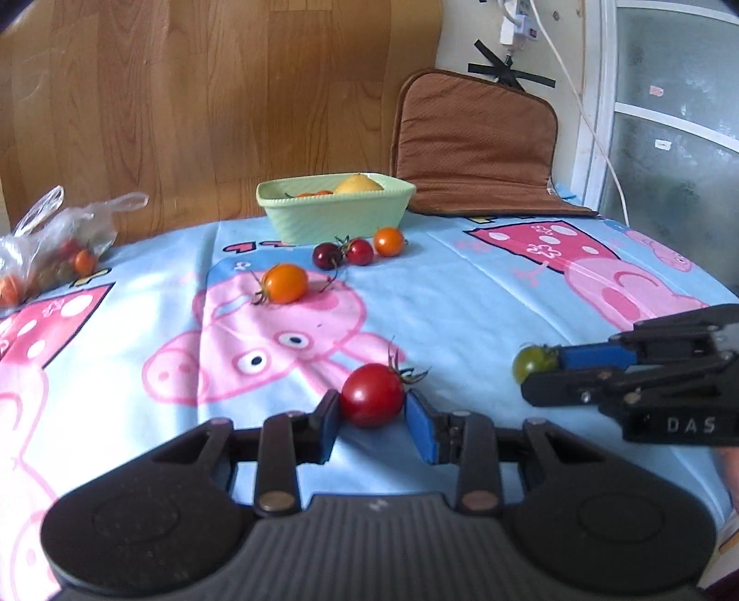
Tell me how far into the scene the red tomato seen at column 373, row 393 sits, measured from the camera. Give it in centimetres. 14.0 centimetres.
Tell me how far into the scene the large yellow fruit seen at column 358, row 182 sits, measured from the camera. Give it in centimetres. 35.2 centimetres.
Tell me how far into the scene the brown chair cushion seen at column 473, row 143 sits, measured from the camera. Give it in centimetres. 54.0 centimetres.
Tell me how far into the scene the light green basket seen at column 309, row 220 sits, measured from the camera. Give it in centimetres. 32.8 centimetres.
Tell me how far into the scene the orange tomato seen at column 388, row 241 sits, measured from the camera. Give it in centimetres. 30.8 centimetres.
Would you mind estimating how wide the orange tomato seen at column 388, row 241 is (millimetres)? 28 millimetres.
